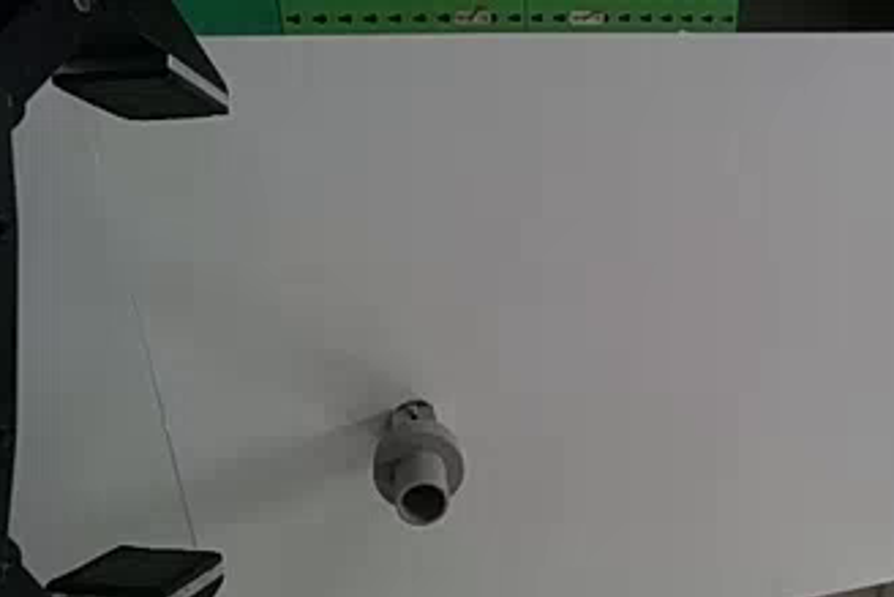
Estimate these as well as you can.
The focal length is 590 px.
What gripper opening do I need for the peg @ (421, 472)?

6.4 centimeters.

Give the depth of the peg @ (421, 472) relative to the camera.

41.0 centimeters.

